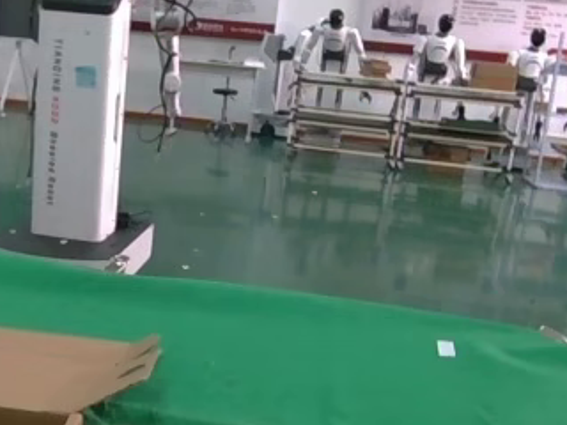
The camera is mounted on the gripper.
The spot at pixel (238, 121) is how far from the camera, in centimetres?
About 667.7 cm.
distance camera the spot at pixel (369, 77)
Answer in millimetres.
About 6286 mm.
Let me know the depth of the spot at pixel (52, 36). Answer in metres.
About 2.383 m.
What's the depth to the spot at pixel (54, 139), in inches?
About 96.8 in.
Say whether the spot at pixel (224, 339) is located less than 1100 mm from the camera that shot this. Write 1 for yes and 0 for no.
1
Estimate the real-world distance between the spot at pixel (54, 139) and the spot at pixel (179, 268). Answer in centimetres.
About 98.8 cm.
